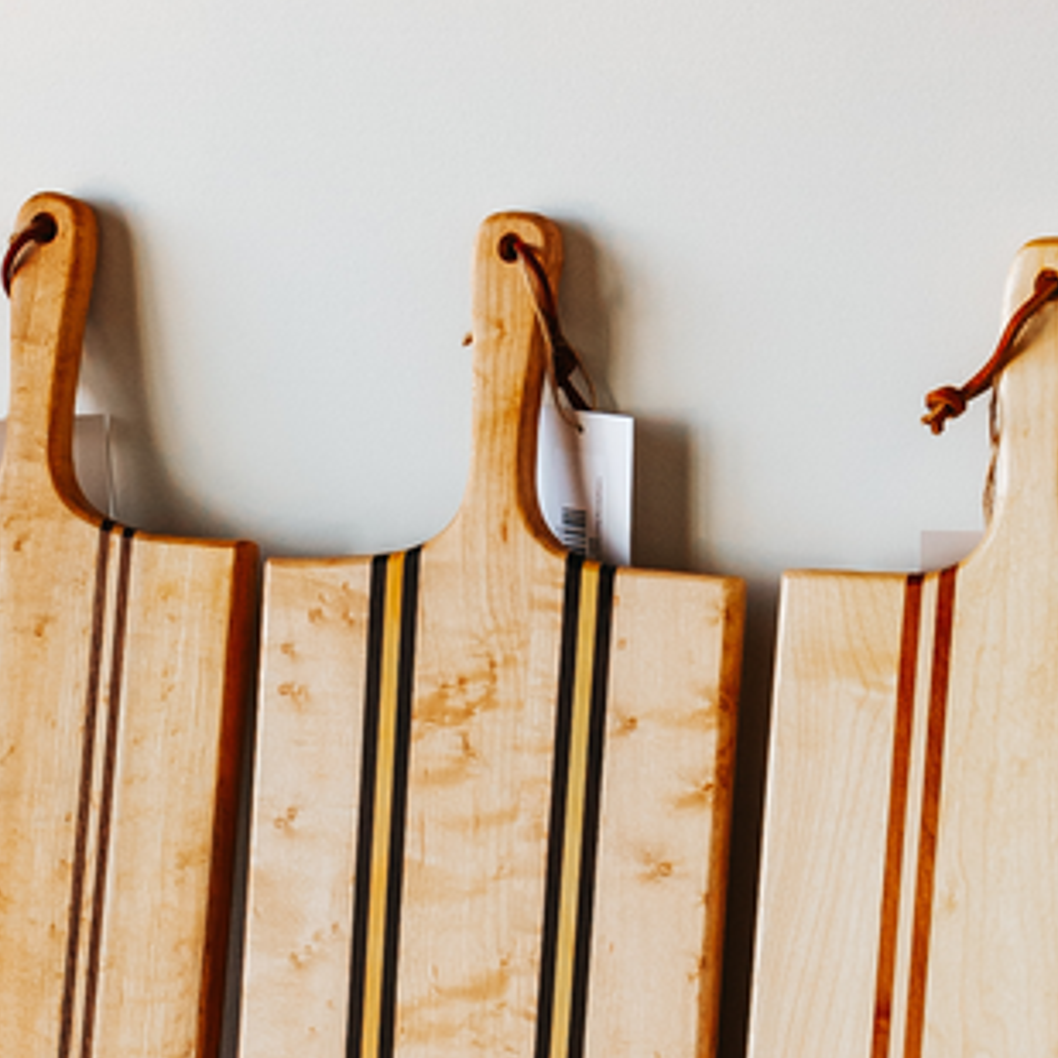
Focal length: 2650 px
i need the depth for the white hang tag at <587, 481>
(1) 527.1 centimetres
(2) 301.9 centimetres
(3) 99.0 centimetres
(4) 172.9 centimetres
3
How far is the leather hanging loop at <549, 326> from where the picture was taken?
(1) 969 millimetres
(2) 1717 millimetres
1
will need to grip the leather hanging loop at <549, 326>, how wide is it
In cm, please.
0.6 centimetres.
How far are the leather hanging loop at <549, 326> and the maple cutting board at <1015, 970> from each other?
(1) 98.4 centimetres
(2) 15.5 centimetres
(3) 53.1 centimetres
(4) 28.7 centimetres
4
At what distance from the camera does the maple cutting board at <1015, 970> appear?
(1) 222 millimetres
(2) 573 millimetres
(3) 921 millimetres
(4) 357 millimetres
3
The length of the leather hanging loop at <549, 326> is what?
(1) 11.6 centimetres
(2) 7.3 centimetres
2
